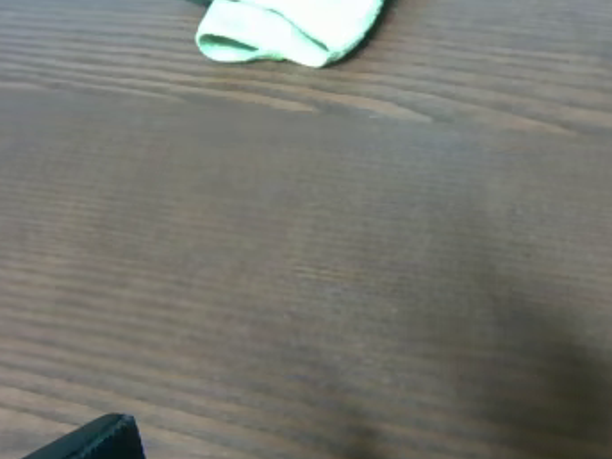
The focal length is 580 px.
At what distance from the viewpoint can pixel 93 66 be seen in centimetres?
35.9

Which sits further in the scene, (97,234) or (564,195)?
(97,234)

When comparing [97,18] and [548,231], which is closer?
[548,231]

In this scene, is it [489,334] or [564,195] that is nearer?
[489,334]

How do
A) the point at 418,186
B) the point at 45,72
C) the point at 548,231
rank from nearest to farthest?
the point at 548,231 → the point at 418,186 → the point at 45,72

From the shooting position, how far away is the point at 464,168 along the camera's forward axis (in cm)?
27.3

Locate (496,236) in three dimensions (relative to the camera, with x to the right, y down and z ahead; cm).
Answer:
(8.4, 0.3, 24.5)

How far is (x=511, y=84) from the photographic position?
0.307 meters

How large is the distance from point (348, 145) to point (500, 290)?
0.357ft

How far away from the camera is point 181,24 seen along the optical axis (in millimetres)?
378

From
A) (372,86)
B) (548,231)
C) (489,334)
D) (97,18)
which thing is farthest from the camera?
(97,18)

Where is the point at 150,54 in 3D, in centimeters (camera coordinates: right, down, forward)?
(-8.9, -10.2, 36.1)

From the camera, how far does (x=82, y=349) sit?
0.242 meters

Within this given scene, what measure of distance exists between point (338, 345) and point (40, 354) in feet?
0.380

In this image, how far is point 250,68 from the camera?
1.120ft

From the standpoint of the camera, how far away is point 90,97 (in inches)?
13.43

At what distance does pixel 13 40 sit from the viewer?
1.265 feet

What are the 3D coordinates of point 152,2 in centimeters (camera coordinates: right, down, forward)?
(-9.6, -14.6, 39.7)

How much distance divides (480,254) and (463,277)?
0.048 feet

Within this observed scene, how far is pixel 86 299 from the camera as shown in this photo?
25.6 centimetres

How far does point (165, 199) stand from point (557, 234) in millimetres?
181

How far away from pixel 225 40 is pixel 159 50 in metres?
0.045

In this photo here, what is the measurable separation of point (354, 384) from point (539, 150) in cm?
15.0
